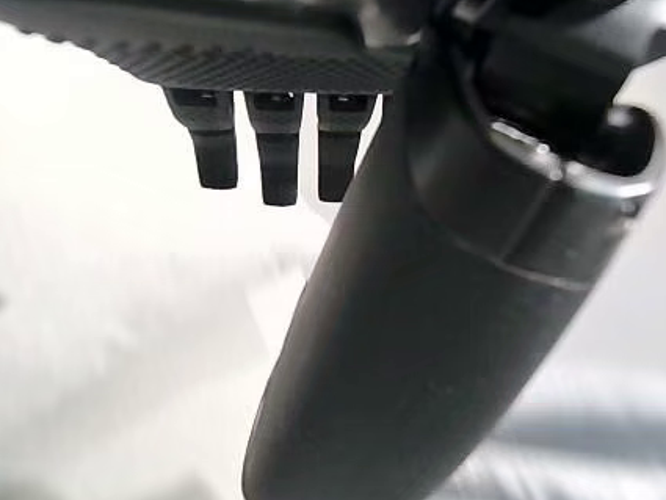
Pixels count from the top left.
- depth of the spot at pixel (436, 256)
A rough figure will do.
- Roughly 6 cm from the viewpoint.
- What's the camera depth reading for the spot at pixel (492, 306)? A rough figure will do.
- The spot at pixel (492, 306) sits about 7 cm away.
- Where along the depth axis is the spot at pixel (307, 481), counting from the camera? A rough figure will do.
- Roughly 10 cm from the viewpoint.
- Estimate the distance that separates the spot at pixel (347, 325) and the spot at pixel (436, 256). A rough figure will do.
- I get 2 cm.
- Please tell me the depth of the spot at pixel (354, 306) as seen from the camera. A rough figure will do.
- Depth: 7 cm.
